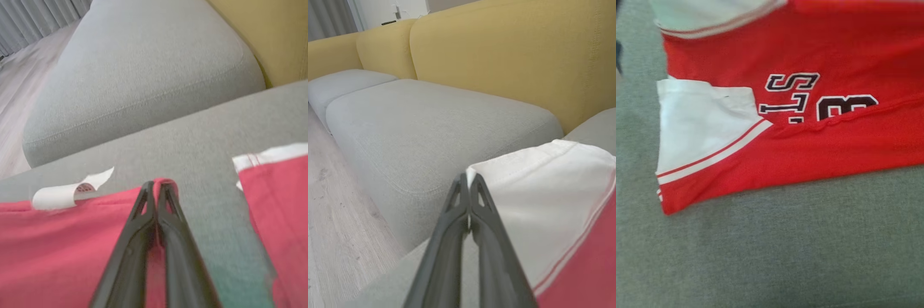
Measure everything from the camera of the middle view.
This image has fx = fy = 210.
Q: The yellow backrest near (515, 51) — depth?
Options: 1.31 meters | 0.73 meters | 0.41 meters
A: 0.73 meters
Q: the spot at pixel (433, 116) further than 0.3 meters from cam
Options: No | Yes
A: Yes
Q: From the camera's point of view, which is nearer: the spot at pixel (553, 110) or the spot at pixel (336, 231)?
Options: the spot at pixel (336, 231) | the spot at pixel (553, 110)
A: the spot at pixel (553, 110)
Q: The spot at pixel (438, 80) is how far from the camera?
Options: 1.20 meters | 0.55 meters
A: 1.20 meters
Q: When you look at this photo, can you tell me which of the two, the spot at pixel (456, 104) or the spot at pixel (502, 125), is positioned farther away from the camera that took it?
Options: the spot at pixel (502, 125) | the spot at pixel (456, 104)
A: the spot at pixel (456, 104)
